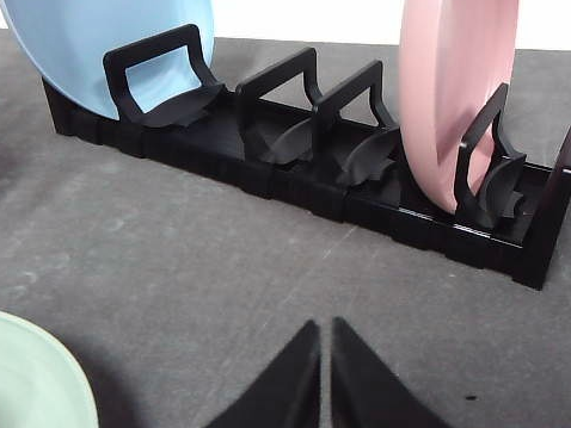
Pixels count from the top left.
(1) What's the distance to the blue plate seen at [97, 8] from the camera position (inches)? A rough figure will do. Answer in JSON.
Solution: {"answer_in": 18}
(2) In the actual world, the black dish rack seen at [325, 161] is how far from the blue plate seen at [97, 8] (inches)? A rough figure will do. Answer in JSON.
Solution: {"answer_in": 10}
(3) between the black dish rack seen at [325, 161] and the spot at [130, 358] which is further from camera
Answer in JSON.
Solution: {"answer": "black dish rack seen at [325, 161]"}
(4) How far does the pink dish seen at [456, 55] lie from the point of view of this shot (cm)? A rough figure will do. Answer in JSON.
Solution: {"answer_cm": 35}
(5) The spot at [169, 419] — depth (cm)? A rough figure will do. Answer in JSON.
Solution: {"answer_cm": 24}
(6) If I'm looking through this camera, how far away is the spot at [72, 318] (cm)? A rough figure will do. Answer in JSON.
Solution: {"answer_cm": 30}
